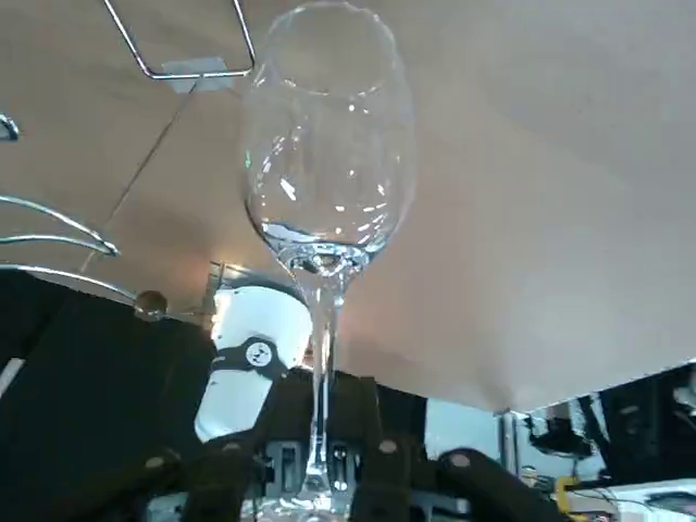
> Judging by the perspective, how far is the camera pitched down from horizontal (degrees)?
Around 36°.
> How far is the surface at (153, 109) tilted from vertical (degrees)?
Around 90°.
